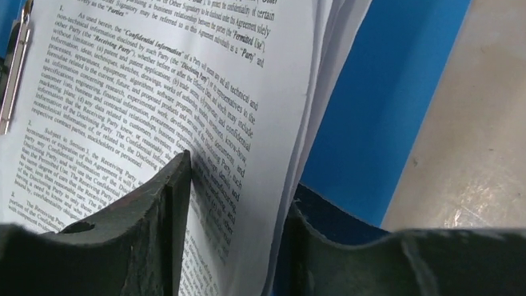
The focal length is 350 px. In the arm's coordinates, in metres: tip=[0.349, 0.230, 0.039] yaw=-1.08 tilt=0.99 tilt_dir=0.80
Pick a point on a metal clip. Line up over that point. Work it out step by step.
Metal clip: pixel (21, 31)
Where the gripper would land: (225, 159)
Gap right in the image ≈ -0.133 m
Gap up in the image ≈ 0.070 m
Image right, in the arm's axes = (cos(yaw), sin(yaw)) = (cos(-1.08), sin(-1.08)) = (0.471, -0.882)
Image up, in the arm's axes = (-sin(yaw), cos(yaw)) = (0.882, 0.471)
Move = gap right * image right + gap up * image up = -0.133 * (0.471, -0.882) + 0.070 * (0.882, 0.471) = (-0.001, 0.150) m
Goal = tip + move = (0.349, 0.230) + (-0.001, 0.150) = (0.348, 0.380) m
Distance to move = sqrt((-0.001)^2 + 0.150^2) = 0.150 m
Lined up before the move (within 0.02 m)? 0.150 >= 0.02, so no
